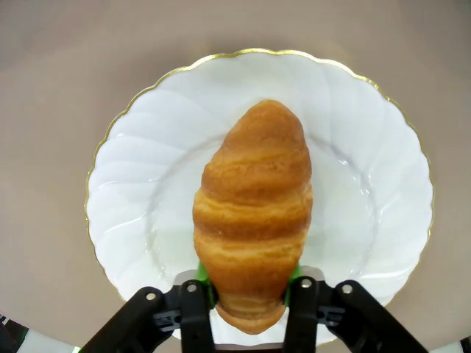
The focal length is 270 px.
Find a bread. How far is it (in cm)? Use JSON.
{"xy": [254, 213], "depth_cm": 10.7}
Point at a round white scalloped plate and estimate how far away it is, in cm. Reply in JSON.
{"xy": [368, 191], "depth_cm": 13.6}
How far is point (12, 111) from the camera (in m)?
0.14
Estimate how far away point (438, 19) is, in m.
0.10
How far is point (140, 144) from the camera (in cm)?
13.1
